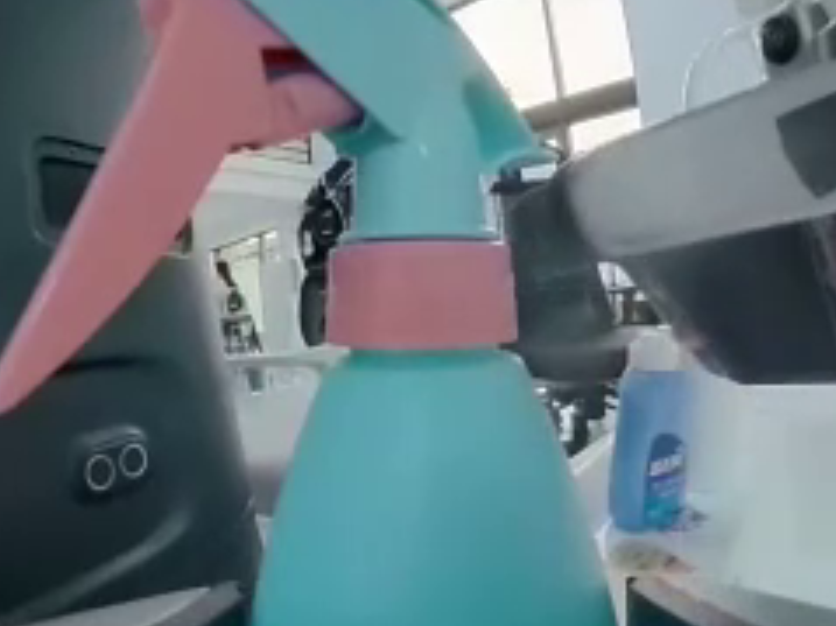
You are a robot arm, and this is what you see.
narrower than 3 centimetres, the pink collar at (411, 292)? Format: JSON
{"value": true}
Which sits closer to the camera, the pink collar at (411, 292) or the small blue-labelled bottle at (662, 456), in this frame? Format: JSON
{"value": "pink collar"}
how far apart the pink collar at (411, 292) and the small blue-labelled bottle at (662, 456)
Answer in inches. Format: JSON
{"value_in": 9.7}
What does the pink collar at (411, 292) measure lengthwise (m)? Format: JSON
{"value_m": 0.030}
